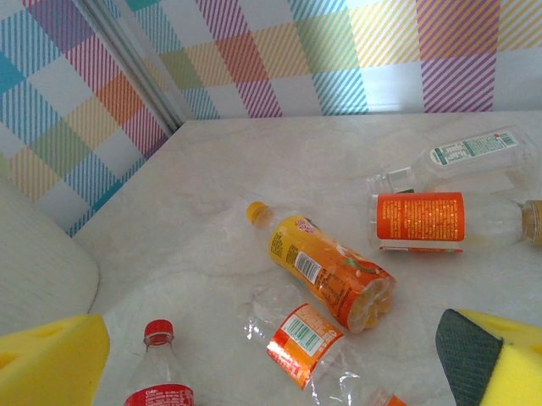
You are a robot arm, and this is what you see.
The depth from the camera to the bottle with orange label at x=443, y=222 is 0.299 meters.
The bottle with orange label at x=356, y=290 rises 0.063 meters from the table.
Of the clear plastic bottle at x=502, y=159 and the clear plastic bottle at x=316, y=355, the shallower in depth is the clear plastic bottle at x=316, y=355.
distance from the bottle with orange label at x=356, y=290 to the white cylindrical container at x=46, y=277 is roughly 0.388 meters
